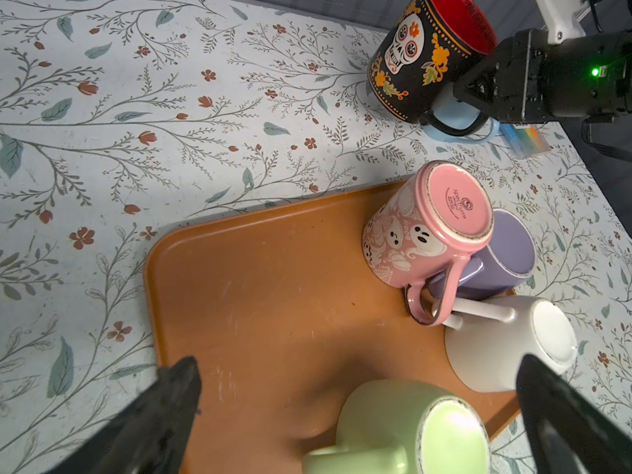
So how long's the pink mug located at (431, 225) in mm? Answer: roughly 131 mm
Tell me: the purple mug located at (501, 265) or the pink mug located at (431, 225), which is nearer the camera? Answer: the pink mug
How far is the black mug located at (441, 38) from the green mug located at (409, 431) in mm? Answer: roughly 310 mm
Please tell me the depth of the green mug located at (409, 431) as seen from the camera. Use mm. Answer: roughly 198 mm
